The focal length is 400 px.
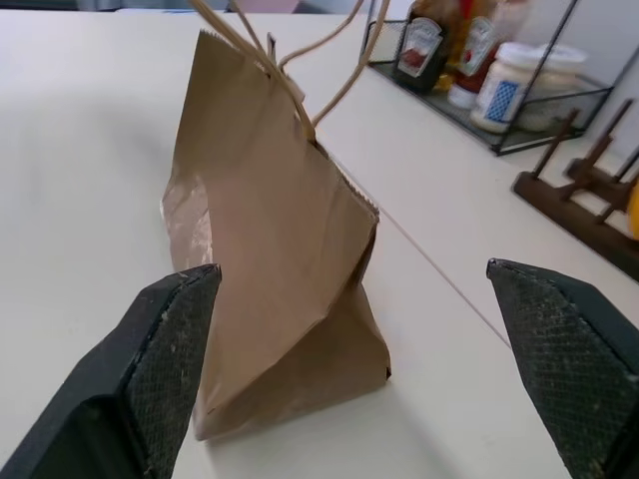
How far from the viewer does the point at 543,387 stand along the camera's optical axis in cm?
7.8

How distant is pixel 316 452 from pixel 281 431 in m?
0.020

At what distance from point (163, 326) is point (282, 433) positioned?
0.149 m

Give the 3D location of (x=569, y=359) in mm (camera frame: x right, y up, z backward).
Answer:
(47, -22, -71)

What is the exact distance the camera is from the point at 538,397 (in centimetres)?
8.0

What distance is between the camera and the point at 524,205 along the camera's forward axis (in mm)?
403

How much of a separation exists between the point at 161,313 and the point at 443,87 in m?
0.612

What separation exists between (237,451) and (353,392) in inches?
2.64

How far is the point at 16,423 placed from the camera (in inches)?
7.16

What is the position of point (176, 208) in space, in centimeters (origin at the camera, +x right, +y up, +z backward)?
(-9.5, 2.2, -27.0)

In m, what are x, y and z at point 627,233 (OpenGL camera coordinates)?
(0.299, 0.006, -0.371)

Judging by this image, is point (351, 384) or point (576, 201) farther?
point (576, 201)

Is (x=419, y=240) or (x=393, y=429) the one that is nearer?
(x=393, y=429)

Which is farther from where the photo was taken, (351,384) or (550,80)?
(550,80)

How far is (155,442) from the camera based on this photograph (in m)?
0.064

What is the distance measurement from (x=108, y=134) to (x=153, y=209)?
5.09 inches

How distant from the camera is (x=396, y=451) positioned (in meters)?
0.196

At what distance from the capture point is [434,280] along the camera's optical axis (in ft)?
0.975

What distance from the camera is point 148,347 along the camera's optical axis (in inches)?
2.48

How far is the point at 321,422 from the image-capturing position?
0.201 m

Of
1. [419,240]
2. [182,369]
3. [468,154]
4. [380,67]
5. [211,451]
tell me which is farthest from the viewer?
[380,67]

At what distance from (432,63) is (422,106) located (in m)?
0.064

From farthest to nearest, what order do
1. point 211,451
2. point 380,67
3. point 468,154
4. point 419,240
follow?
1. point 380,67
2. point 468,154
3. point 419,240
4. point 211,451
